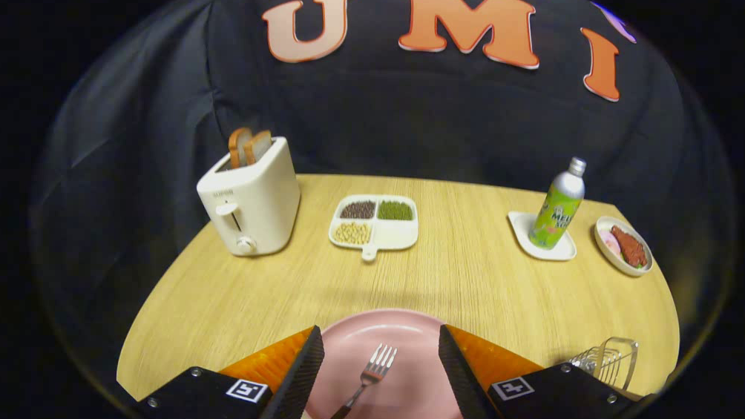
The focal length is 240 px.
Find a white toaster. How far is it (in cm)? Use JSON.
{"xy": [248, 195], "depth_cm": 30.8}
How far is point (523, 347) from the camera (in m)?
0.246
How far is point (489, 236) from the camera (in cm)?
43.3
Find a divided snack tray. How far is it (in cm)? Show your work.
Location: (393, 234)
Edge pixels: (329, 228), (418, 228)
Size in pixels = 418 - 329 = 89 px
Physical size ≈ 16.4 cm
Distance = focal length * physical size / size in pixels = 240 * 16.4 / 89 = 44.2 cm
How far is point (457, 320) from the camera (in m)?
0.294
